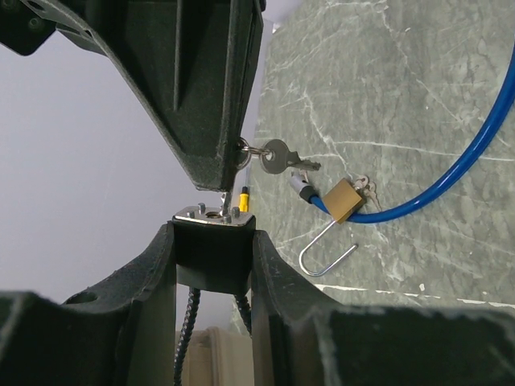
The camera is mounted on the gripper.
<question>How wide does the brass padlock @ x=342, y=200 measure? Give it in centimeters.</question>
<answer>Something like 5 centimeters.</answer>
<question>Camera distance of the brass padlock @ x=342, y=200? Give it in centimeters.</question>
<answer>Somewhere near 47 centimeters.</answer>
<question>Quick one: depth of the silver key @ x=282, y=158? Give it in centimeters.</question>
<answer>15 centimeters, roughly.</answer>
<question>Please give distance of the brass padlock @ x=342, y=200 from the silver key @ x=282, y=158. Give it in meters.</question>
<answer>I'd say 0.34 meters.</answer>
